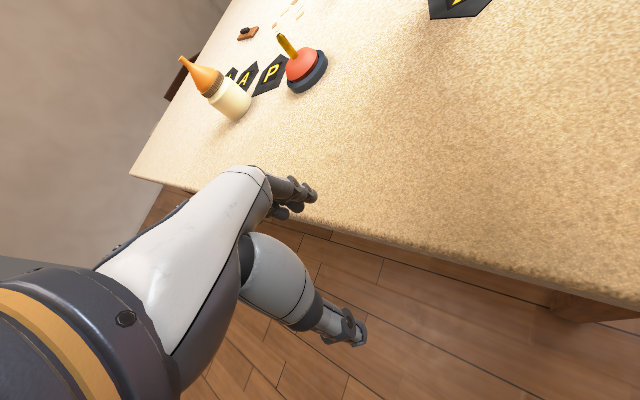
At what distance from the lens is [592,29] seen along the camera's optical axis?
11.11 inches

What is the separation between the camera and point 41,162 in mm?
2307

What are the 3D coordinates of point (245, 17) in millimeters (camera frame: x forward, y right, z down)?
(1242, -387, -947)

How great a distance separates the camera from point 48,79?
2274mm

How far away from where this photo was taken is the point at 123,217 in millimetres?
2831

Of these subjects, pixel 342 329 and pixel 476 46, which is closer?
pixel 342 329

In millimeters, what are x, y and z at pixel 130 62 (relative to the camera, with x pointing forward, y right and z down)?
(2701, -2140, -1553)

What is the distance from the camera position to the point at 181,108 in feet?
4.081

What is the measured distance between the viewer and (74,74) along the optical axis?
7.855ft

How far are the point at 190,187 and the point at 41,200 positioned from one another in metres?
2.786

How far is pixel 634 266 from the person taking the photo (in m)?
0.194

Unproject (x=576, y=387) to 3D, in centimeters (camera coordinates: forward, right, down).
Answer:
(62.6, 67.1, 49.0)

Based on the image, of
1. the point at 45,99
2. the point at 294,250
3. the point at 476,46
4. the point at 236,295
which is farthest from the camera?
the point at 45,99

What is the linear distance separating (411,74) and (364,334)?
42.5 cm

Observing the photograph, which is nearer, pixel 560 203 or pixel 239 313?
pixel 560 203

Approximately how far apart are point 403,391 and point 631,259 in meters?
0.882

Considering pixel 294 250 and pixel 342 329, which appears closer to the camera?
pixel 342 329

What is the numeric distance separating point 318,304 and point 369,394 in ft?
3.376

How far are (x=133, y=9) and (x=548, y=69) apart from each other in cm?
387.5

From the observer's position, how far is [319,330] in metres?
0.125

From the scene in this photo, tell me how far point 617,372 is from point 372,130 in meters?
0.876

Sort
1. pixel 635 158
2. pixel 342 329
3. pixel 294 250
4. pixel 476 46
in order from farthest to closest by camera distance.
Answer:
pixel 294 250, pixel 476 46, pixel 635 158, pixel 342 329

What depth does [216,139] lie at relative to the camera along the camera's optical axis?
2.643ft
